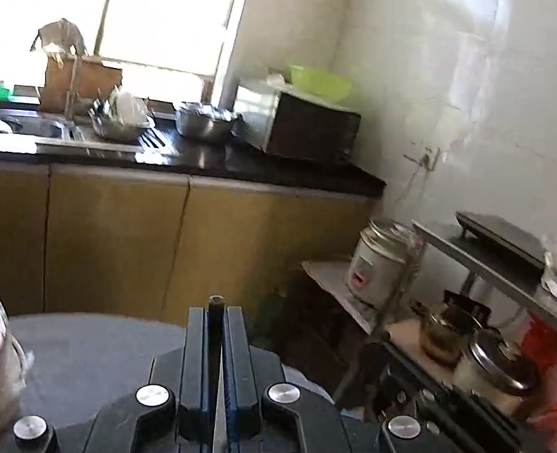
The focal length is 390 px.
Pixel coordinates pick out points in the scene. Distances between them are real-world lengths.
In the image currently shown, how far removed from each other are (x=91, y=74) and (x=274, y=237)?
95.4 cm

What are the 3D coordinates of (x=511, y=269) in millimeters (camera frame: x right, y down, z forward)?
(542, 99, 778)

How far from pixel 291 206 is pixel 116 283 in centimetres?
66.4

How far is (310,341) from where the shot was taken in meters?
1.63

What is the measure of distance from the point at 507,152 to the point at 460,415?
4.105ft

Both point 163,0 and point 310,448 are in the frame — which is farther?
point 163,0

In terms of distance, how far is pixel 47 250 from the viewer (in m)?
1.00

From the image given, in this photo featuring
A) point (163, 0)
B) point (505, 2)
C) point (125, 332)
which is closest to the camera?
point (125, 332)

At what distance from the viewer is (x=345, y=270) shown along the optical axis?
1486 millimetres

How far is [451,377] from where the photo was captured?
85.4cm

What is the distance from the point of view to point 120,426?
0.06 meters

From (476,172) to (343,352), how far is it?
0.86 meters

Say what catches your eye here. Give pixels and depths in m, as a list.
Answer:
- grey tablecloth [82, 348]: 0.572 m

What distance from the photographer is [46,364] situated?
507mm

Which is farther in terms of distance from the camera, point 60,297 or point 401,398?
point 60,297

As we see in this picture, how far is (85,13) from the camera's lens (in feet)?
4.15

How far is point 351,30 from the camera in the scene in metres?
1.76

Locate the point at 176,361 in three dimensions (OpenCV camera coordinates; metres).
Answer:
(-0.024, 0.033, 0.089)
